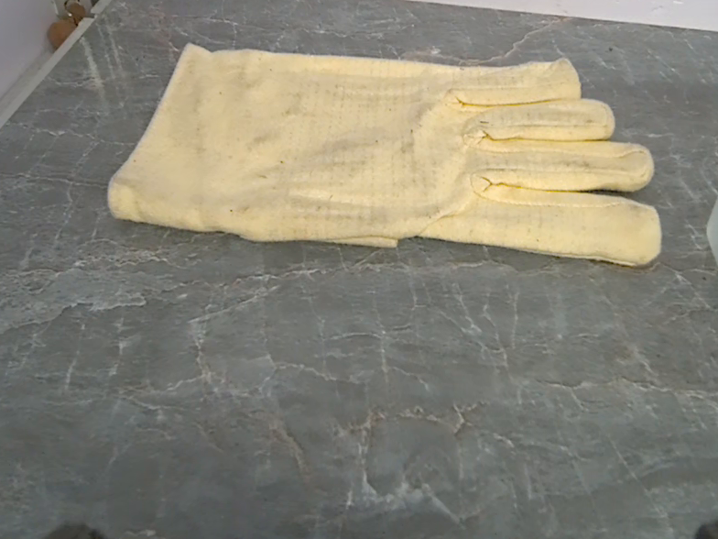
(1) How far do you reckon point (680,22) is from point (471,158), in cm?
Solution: 25 cm
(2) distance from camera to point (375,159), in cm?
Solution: 29 cm
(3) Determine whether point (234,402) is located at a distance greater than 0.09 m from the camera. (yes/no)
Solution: yes
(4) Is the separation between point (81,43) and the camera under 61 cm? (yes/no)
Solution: yes
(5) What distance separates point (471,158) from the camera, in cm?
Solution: 29 cm
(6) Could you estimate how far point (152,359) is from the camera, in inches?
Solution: 9 in
